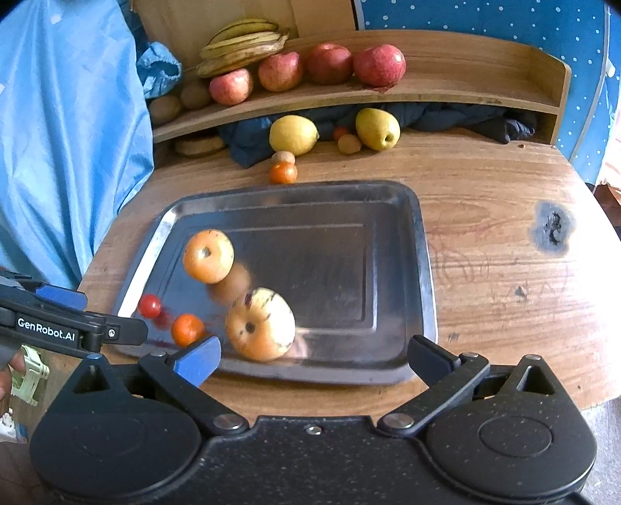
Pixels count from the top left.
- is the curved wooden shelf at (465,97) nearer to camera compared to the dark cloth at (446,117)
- Yes.
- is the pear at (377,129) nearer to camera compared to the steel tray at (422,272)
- No.
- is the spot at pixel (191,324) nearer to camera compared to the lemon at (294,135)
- Yes.
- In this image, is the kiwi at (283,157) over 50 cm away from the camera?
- No.
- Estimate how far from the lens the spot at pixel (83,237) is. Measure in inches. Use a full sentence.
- The spot at pixel (83,237) has a depth from the camera of 12.3 in.
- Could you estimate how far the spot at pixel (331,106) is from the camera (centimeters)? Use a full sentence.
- The spot at pixel (331,106) sits 34.0 cm from the camera.
